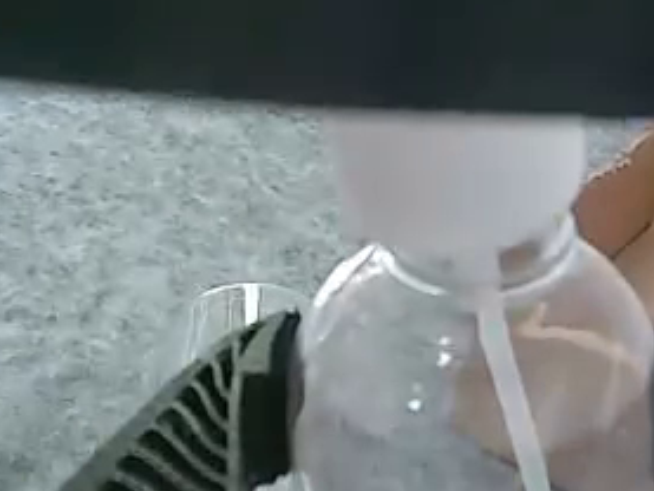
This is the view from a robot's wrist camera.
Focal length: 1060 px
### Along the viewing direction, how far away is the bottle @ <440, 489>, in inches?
4.7 in

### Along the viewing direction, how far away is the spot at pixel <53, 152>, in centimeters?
37.4 cm

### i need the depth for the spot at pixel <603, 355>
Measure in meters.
0.116 m

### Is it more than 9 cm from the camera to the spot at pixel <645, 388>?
yes

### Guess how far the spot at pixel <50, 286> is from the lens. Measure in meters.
0.323 m

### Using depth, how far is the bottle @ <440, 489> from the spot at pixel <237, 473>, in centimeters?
2.4 cm

